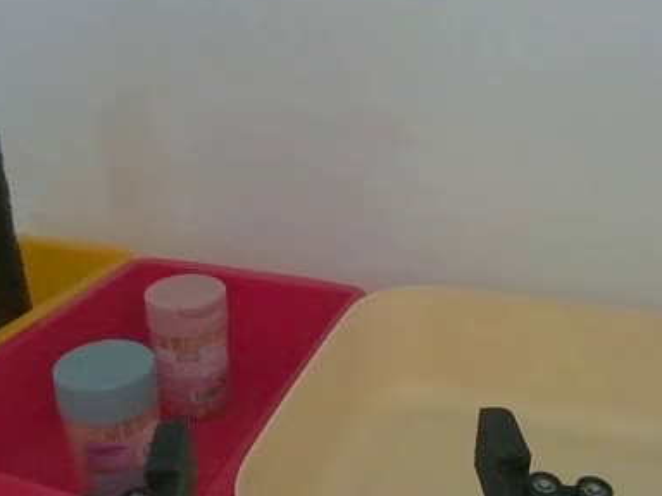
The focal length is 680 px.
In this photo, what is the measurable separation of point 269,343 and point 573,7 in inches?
10.97

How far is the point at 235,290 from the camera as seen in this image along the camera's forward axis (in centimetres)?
45.8

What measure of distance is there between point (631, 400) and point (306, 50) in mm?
305

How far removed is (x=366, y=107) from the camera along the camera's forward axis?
18.13 inches

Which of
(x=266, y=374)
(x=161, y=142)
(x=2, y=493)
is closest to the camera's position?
(x=2, y=493)

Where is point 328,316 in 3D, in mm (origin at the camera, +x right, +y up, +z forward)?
(-2, -45, 443)

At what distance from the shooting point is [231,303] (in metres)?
0.461

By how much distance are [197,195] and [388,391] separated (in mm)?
211

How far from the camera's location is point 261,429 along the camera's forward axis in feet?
0.999

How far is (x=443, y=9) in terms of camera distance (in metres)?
0.424

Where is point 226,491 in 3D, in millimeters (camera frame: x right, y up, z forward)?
(-42, -98, 266)

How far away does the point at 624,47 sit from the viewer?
1.312ft

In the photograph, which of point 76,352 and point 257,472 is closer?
point 257,472

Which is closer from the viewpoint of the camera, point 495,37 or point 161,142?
point 495,37

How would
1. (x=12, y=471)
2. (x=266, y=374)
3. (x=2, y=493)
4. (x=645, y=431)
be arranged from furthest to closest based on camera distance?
(x=266, y=374), (x=645, y=431), (x=12, y=471), (x=2, y=493)

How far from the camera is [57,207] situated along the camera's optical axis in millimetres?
567

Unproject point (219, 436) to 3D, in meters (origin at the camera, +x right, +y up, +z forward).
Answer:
(-0.068, -0.115, 0.403)

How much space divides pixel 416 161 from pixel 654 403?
0.702 feet

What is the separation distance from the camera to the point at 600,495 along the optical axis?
0.144 m

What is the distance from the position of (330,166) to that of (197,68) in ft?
0.386

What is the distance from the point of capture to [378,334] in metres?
0.429

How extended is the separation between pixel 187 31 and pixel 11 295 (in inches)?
8.64

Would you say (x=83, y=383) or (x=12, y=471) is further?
(x=12, y=471)
